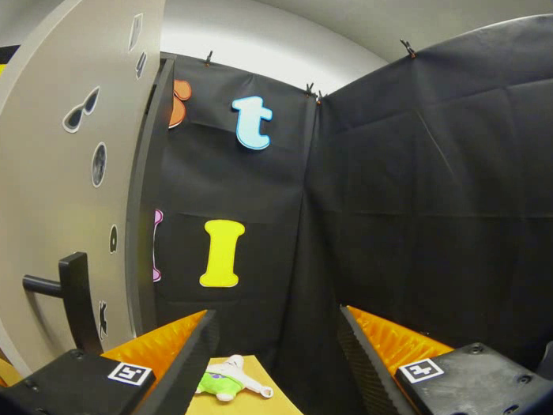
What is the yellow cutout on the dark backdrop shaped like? A capital letter I
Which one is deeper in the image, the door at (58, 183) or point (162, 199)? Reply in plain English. I'd go with point (162, 199).
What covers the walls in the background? The walls are covered with black fabric held up by clips.
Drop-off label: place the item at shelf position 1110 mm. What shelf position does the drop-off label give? The label gives a shelf position of 1110 mm.
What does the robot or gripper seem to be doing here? It seems to be opening or going through a door with a handle.
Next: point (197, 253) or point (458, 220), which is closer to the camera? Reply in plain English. Point (458, 220) is closest.
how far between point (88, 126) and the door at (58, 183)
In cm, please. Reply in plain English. It's about 6.4 cm.
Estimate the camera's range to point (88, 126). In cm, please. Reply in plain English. It's about 14.7 cm away.
